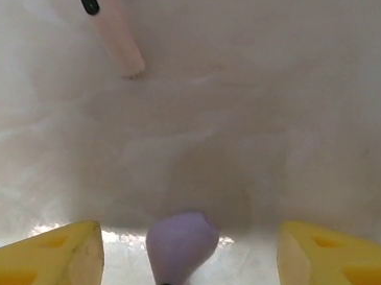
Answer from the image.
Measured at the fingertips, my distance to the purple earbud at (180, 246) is 0.2 in.
